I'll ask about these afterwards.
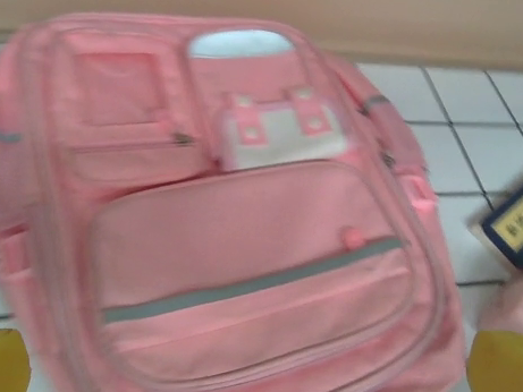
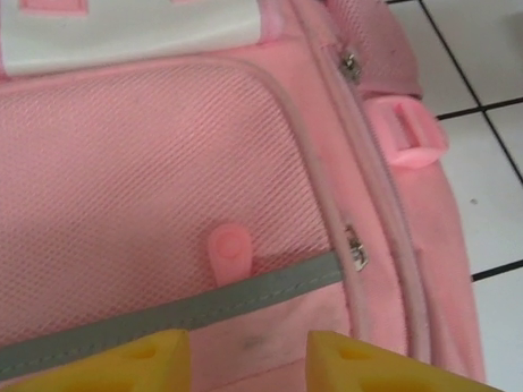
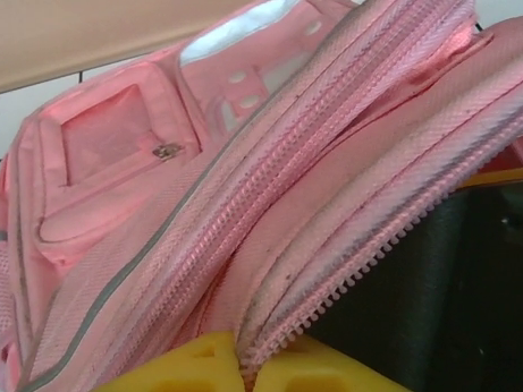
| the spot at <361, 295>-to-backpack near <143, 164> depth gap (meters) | 0.198 |
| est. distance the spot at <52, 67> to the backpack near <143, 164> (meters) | 0.289 |
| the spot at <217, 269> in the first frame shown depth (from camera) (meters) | 0.305 |
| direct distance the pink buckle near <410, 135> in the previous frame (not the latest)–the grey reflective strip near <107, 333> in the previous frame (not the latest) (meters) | 0.139 |
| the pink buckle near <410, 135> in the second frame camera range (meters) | 0.189 |
